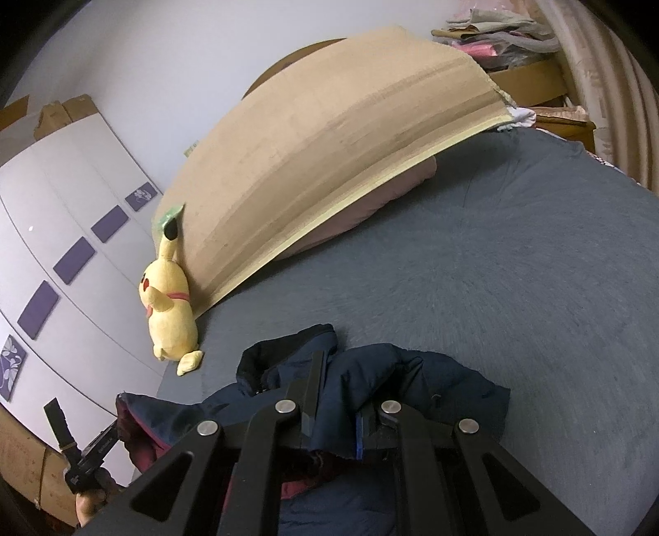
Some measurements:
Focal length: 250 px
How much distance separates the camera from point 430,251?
398mm
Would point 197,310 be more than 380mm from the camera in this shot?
yep
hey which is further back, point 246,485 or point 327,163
point 327,163
